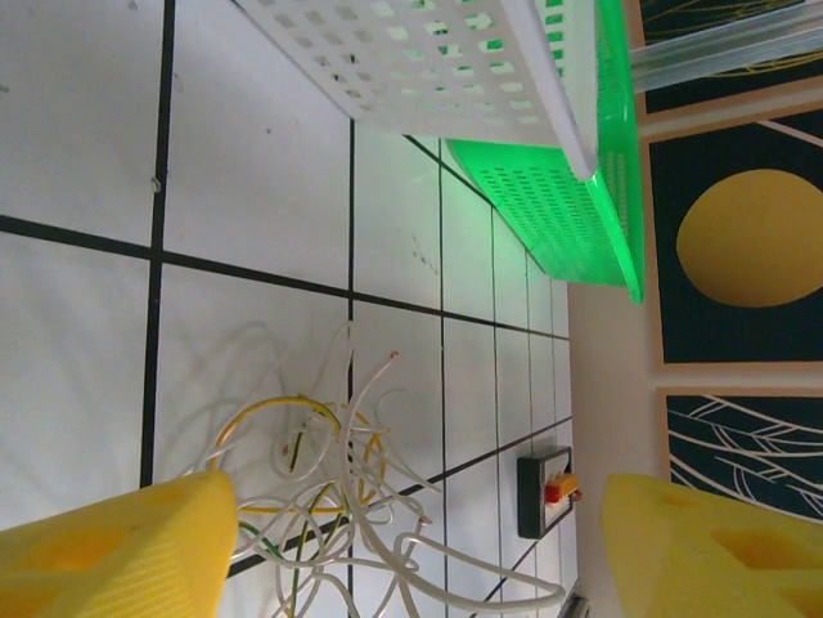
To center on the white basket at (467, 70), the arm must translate right.
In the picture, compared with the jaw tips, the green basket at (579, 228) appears higher.
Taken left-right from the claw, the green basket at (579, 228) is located 13cm right.
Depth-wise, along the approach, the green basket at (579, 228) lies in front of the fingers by 32cm.
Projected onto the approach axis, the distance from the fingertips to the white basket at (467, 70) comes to 12cm.
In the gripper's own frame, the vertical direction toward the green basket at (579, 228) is down.
